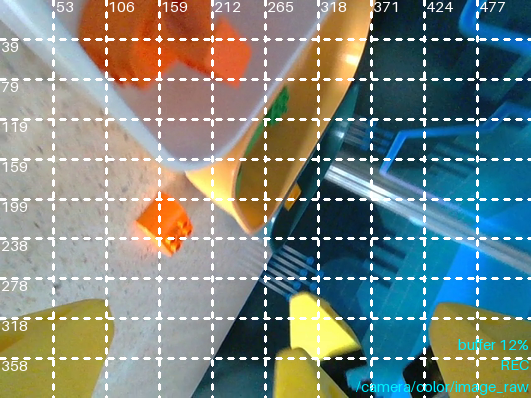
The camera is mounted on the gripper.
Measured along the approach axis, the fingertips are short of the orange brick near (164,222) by 15 centimetres.
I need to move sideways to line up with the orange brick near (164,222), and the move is 8 centimetres left.
